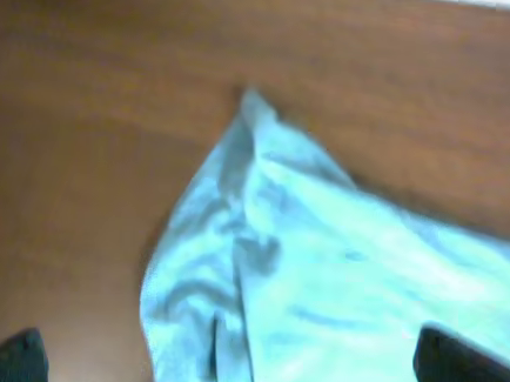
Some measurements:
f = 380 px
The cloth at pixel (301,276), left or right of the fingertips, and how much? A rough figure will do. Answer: 5 cm to the right to line up with the cloth at pixel (301,276).
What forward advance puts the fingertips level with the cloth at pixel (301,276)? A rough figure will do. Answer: Estimated 17 cm.
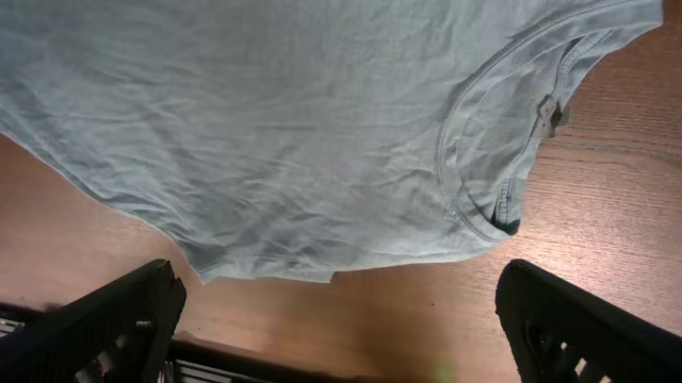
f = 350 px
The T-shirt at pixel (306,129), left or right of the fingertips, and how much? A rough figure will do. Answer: 3 cm to the left to line up with the T-shirt.
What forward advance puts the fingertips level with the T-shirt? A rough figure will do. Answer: Estimated 23 cm.
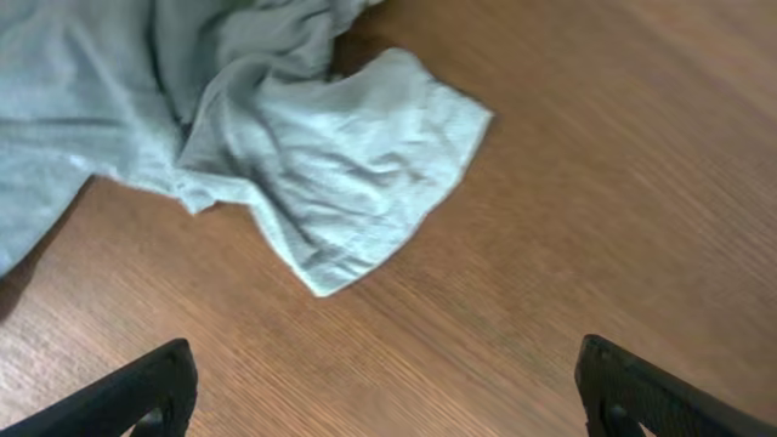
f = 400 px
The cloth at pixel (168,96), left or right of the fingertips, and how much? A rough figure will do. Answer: 12 cm to the left to line up with the cloth.
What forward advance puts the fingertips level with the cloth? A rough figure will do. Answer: Estimated 15 cm.
